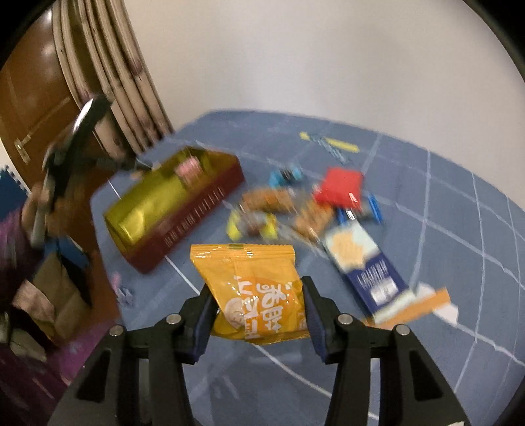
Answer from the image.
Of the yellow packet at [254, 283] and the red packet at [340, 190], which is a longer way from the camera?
The red packet, by depth.
